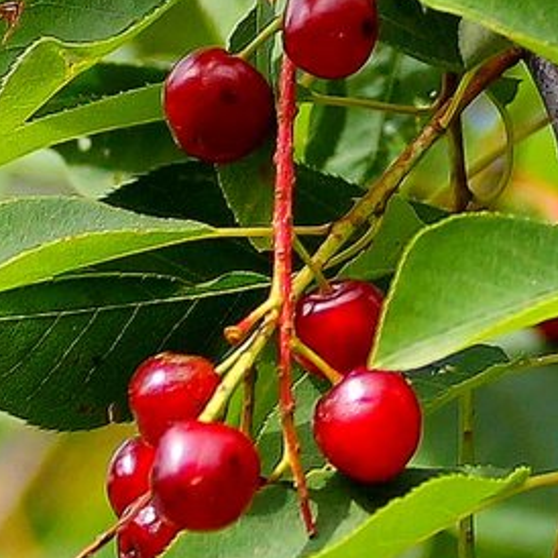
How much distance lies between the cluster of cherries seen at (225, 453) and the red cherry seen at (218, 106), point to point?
3.7 centimetres

